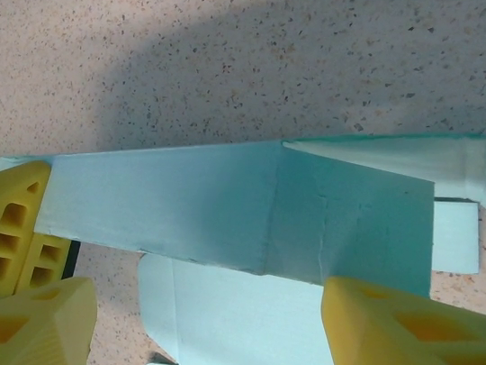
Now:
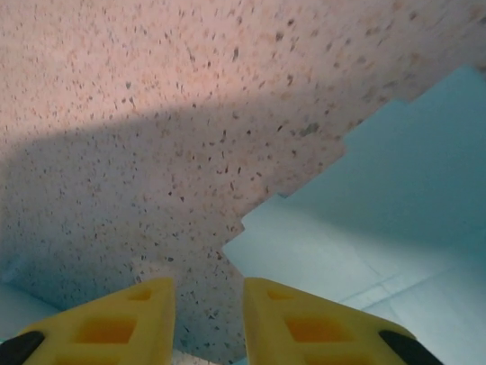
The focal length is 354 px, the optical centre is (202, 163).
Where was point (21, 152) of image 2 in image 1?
[150, 39]
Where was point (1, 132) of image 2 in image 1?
[113, 25]
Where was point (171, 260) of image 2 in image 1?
[411, 95]
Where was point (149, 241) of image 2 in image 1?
[377, 84]
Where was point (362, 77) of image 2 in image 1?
out of view
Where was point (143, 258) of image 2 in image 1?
[366, 103]
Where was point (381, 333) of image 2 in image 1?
on the gripper
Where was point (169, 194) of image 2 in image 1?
[410, 29]
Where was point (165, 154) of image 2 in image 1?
out of view
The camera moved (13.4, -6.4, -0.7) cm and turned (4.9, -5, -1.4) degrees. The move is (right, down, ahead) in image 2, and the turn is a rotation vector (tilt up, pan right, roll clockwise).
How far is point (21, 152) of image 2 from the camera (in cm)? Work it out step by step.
In image 1: (150, 39)
Lens distortion: small
Corrected for the turn = (150, 39) rotated by (-4.9, 5, 1.4) degrees = (185, 72)
Shift in x = 185 - 21 = 164 px
Pixels from centre = 185 - 202 = -17 px
Depth = (focal length * move right - pixels from centre * move ahead) / shift = (354 * 13.4 - (-17) * (-0.7)) / 164 = (4743.6 - 11.9) / 164 = 4731.7 / 164 = 28.9 cm
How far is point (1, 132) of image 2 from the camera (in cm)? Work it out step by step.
In image 1: (113, 25)
Lens distortion: small
Corrected for the turn = (113, 25) rotated by (-4.9, 5, 1.4) degrees = (150, 59)
Shift in x = 150 - 1 = 149 px
Pixels from centre = 150 - 202 = -52 px
Depth = (focal length * move right - pixels from centre * move ahead) / shift = (354 * 13.4 - (-52) * (-0.7)) / 149 = (4743.6 - 36.4) / 149 = 4707.2 / 149 = 31.6 cm
